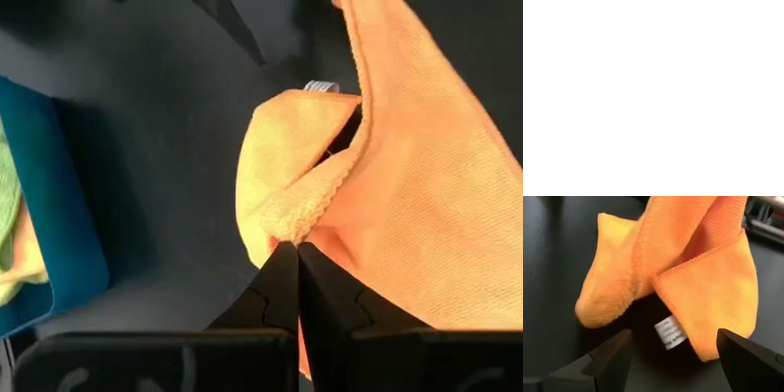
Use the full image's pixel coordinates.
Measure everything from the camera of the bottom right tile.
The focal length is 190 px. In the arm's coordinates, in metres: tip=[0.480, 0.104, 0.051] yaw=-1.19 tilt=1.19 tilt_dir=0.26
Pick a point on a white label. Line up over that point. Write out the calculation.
White label: at (667, 332)
Going straight down, the gripper lands at: (649, 379)
Gap right in the picture ≈ 0.003 m
Gap up in the picture ≈ 0.015 m
Picture right, in the arm's axes = (cos(yaw), sin(yaw)) = (cos(-1.19), sin(-1.19)) = (0.372, -0.928)
Picture up, in the arm's axes = (-sin(yaw), cos(yaw)) = (0.928, 0.372)
Move = gap right × picture right + gap up × picture up = 0.003 × (0.372, -0.928) + 0.015 × (0.928, 0.372) = (0.015, 0.003) m
New position = tip + move = (0.480, 0.104) + (0.015, 0.003) = (0.495, 0.107) m
Length of the move = √(0.015² + 0.003²) = 0.015 m
Lined up before moving (within 0.02 m)? 0.015 < 0.02, so yes
